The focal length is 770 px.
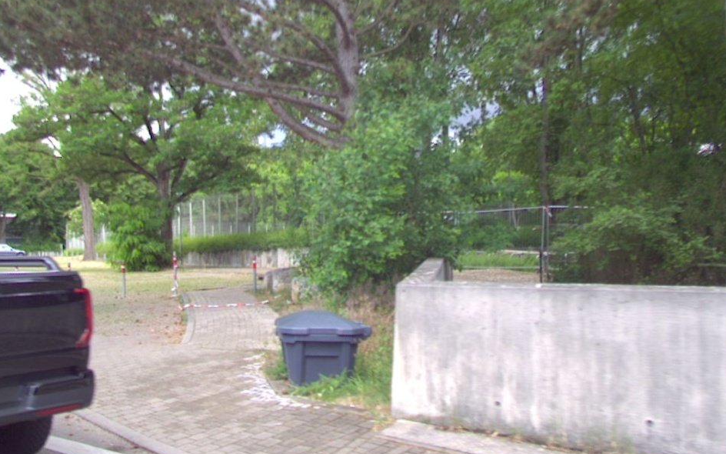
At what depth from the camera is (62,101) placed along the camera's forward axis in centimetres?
3045

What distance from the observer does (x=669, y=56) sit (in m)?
16.4

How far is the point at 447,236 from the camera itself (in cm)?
1163

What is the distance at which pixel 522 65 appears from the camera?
34.8 ft

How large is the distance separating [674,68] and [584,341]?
12.5 metres

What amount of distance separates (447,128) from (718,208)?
6.18 meters

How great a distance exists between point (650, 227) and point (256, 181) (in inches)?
1000

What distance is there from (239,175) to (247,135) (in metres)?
1.93

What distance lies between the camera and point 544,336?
5.13 metres

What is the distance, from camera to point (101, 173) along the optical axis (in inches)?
1405

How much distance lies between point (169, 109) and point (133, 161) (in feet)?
12.6

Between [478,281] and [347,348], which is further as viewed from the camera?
[347,348]

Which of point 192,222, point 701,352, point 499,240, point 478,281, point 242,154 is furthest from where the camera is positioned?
point 192,222

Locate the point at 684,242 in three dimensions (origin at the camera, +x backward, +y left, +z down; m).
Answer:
(-13.07, -5.16, 0.26)

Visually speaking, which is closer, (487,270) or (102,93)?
(487,270)

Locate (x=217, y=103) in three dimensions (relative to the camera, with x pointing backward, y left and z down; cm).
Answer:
(-3363, 647, -531)

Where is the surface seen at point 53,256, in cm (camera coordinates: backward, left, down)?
(-457, 191, 18)

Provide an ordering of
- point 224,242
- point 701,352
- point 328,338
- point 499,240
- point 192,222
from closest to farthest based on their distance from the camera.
point 701,352 → point 328,338 → point 499,240 → point 224,242 → point 192,222

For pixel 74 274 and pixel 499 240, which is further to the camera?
pixel 499 240

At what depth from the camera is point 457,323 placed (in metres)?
5.52

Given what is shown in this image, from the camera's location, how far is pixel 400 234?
10.7 metres

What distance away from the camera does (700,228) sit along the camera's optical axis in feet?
41.9

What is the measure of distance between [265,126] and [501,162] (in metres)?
18.2
